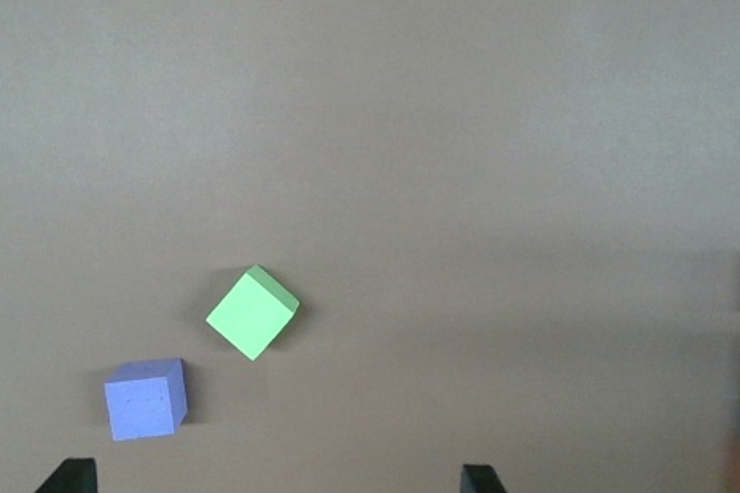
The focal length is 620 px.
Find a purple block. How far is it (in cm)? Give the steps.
Position in the image: (145, 392)
Edges: (106, 403), (186, 395)
Apparent span = sqrt((186 - 106)^2 + (403 - 395)^2) = 80 px
Actual span: about 7.7 cm
Distance from the camera = focal length * actual span / apparent span = 620 * 7.7 / 80 = 59.7 cm
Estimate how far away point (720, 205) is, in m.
0.614
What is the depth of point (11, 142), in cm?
61.6
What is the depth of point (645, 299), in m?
0.630
